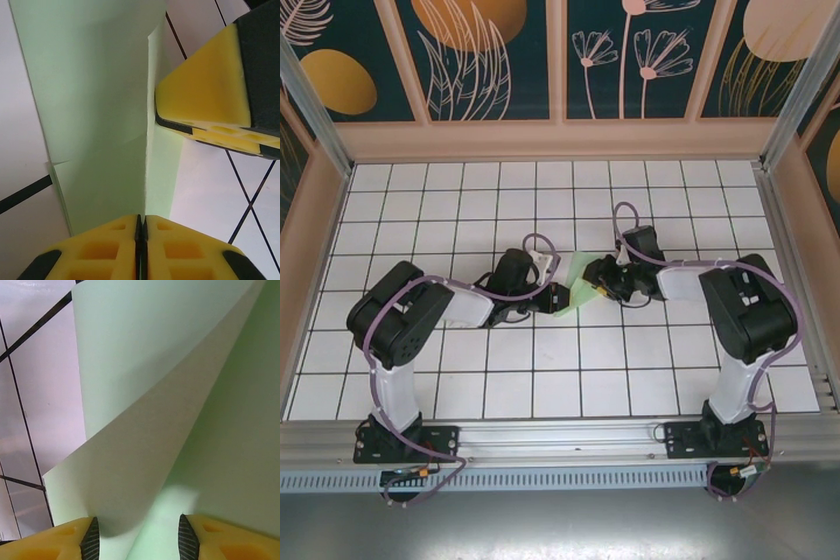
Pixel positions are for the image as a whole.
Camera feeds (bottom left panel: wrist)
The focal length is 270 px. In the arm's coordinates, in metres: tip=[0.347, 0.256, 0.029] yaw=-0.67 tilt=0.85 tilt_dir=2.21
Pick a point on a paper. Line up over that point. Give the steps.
Paper: pixel (242, 434)
Going straight down, the gripper lands at: (170, 512)
Error right in the picture ≈ 0.026 m
Error up in the picture ≈ 0.036 m
Picture right, in the arm's axes = (cos(yaw), sin(yaw)) = (cos(-0.67), sin(-0.67)) = (0.784, -0.621)
Picture up, in the arm's axes = (-sin(yaw), cos(yaw)) = (0.621, 0.784)
Move = error right * picture right + error up * picture up = 0.026 * (0.784, -0.621) + 0.036 * (0.621, 0.784) = (0.043, 0.012) m
Target = tip + move = (0.347, 0.256) + (0.043, 0.012) = (0.390, 0.268) m
Length of the move = sqrt(0.043^2 + 0.012^2) = 0.045 m
Lined up to begin with (within 0.02 m)? 0.045 >= 0.02, so no
